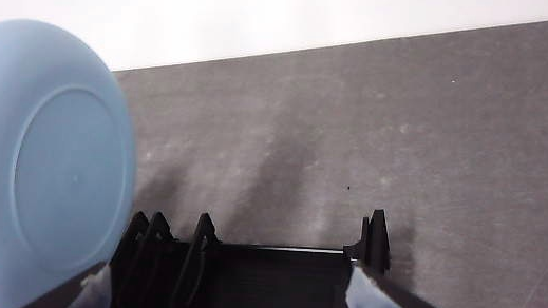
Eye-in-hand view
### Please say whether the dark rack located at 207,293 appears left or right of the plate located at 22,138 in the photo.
right

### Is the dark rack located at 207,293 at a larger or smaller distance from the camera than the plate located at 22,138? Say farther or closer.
farther

